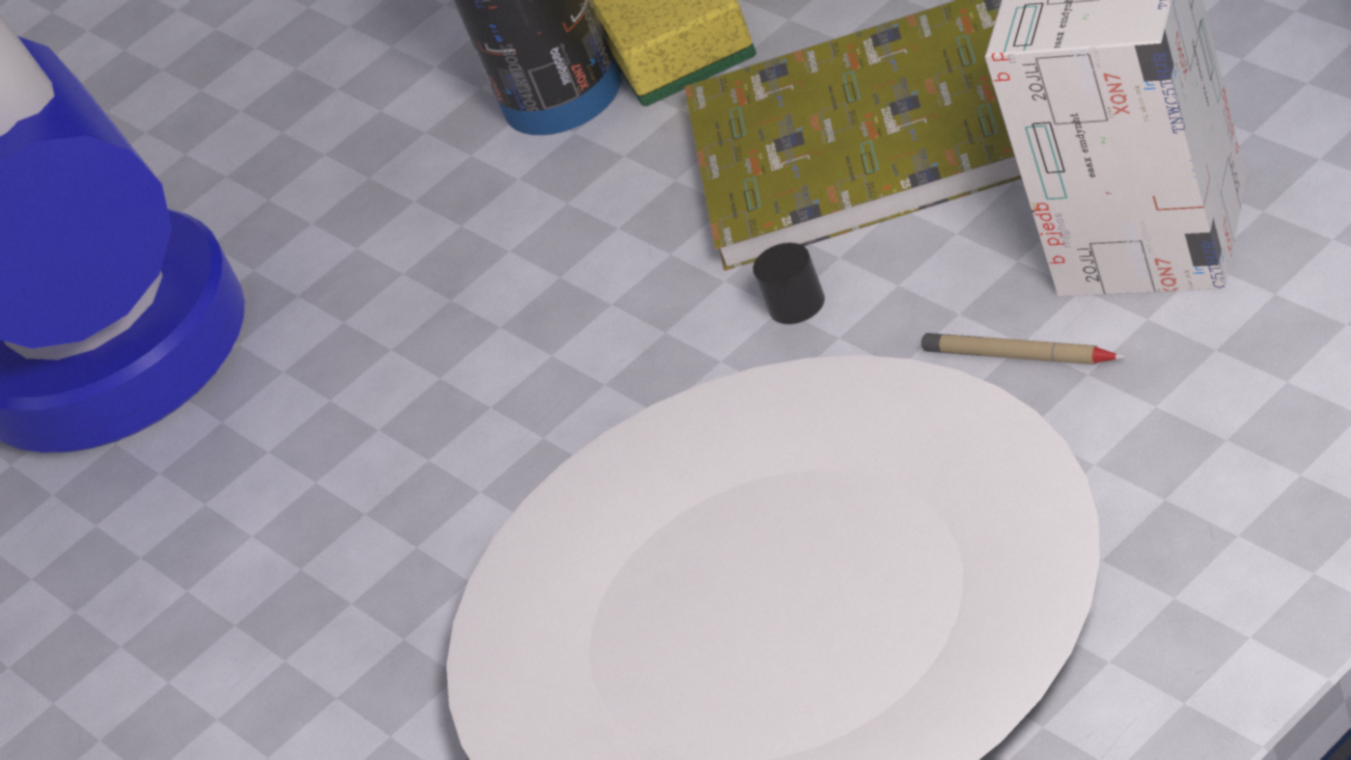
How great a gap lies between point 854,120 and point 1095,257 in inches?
6.65

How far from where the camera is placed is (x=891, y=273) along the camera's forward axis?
4.574 ft

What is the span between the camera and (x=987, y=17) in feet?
4.858

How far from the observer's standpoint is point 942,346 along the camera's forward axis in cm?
134.2

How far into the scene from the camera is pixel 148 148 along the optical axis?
163.6cm

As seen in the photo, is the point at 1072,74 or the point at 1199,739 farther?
the point at 1072,74

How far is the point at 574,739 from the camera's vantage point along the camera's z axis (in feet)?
4.063

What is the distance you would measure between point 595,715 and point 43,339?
339 millimetres

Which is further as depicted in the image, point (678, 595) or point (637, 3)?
point (637, 3)

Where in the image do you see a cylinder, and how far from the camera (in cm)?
(788, 283), 137.4 cm

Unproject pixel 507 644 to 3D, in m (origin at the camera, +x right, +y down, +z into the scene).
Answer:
(-0.066, 0.104, 1.283)

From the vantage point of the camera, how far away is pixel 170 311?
1470 mm

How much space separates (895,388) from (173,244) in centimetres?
37.5

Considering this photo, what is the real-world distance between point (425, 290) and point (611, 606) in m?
0.247

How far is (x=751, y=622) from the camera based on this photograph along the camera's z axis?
126.3cm

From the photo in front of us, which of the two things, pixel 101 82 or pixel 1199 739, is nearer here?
pixel 1199 739

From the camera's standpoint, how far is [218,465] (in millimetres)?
1437

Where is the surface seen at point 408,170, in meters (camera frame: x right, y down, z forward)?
(-0.127, -0.100, 1.555)

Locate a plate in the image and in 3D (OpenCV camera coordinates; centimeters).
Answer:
[784, 576], at (4.2, 7.6, 127.6)
